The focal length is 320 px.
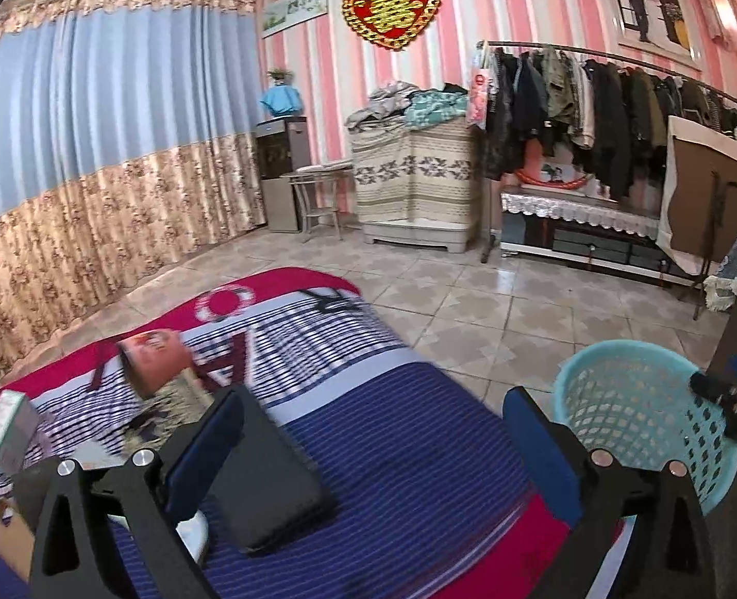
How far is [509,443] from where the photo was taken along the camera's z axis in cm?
21.6

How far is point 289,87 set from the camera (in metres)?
2.280

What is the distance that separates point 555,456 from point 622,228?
195.6cm

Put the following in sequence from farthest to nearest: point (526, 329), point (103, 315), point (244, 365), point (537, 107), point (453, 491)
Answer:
point (103, 315)
point (537, 107)
point (526, 329)
point (244, 365)
point (453, 491)

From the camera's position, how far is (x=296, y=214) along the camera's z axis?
2615 mm

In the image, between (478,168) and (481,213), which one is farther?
(481,213)

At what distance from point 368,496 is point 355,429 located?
0.197 feet

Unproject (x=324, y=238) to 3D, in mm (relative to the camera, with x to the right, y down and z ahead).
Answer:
(-337, -474, 2430)

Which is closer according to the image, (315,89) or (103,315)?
(103,315)

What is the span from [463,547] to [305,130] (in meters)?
2.898

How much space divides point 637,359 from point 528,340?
0.865 m

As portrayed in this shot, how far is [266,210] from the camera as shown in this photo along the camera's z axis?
2.751 metres

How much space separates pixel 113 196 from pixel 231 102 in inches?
51.86

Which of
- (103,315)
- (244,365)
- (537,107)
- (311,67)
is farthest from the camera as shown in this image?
(311,67)

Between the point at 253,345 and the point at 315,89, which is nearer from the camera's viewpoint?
the point at 253,345

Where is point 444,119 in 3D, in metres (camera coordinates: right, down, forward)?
(0.419, -1.003, 1.544)

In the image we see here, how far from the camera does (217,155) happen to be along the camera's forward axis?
7.529 ft

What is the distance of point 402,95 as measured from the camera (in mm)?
1709

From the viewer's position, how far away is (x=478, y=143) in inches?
65.27

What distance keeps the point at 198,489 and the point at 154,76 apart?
9.222 feet

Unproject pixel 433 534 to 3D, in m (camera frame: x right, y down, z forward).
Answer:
(0.040, 0.147, 0.156)

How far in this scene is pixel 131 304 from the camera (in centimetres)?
172.7

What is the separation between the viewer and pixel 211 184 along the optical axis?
7.647 ft
